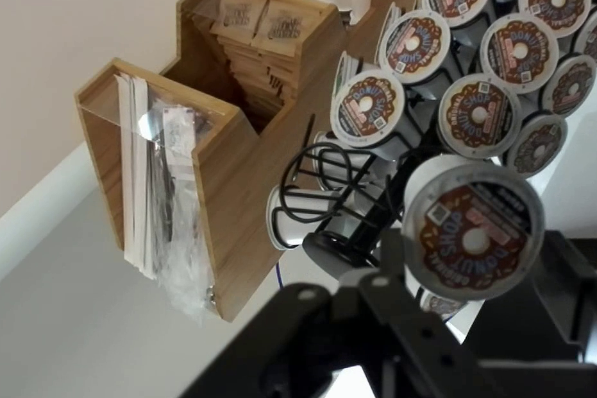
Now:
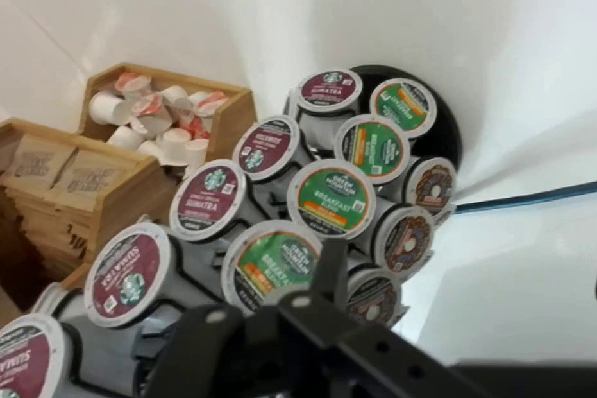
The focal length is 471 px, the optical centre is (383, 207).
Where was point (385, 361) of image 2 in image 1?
on the gripper
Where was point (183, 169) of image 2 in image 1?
[348, 14]
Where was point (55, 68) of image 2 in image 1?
out of view
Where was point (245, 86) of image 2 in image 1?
out of view
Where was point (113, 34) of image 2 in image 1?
out of view
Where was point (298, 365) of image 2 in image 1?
on the gripper
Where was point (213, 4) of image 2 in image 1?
out of view
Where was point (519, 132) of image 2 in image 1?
out of view
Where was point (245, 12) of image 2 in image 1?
out of view
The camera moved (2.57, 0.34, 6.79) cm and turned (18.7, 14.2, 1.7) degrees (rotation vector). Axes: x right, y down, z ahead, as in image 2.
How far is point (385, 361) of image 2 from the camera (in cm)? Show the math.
Same point in image 1: it moves with the camera, so can't triangulate
Estimated depth ≈ 8.7 cm
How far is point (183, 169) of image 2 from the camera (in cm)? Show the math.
Same point in image 1: (348, 14)
Lens distortion: small
With the camera's turn undone = (348, 14) rotated by (-18.7, -14.2, -1.7) degrees = (229, 176)
Disparity in x = 229 - 183 = 46 px
Pixels from centre = 229 - 383 = -154 px
Depth = (focal length × move right - pixels from centre × move ahead) / disparity = (471 × 2.57 - (-154) × 6.79) / 46 = (1210.47 - (-1045.66)) / 46 = 2256.13 / 46 = 49.0 cm
